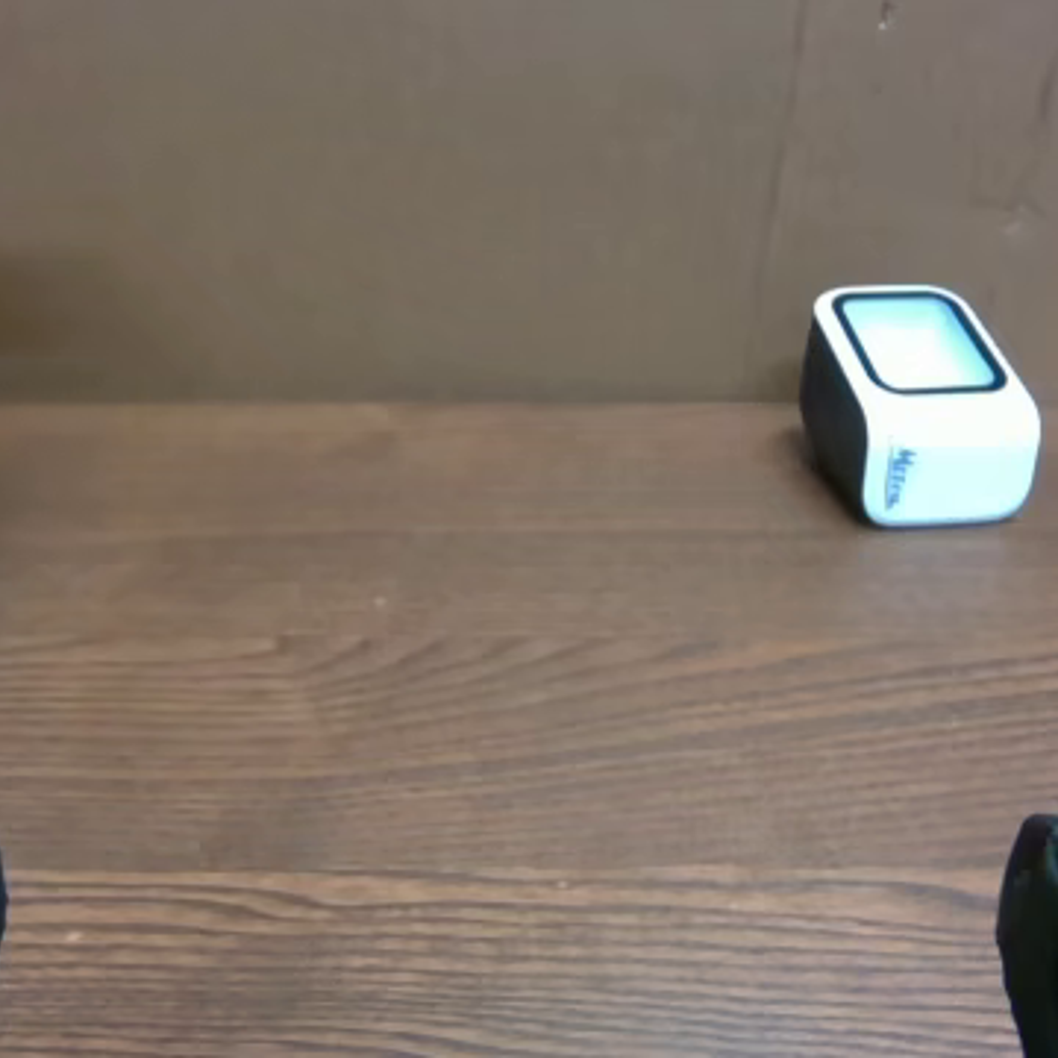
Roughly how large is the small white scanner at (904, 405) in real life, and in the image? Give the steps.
Real size ≈ 11.7 cm
Edges: (800, 405), (1035, 405)
Size in the image = 1035 - 800 = 235 px
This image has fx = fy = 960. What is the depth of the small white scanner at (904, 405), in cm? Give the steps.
Distance from the camera = focal length · real size / size in the image = 960 · 11.7 / 235 = 47.8 cm
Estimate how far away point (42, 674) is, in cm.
38.3
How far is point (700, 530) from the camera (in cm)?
48.0
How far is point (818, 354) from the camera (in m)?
0.512
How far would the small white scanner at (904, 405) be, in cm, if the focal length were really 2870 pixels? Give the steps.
Distance from the camera = focal length · real size / size in the image = 2870 · 11.7 / 235 = 142.9 cm
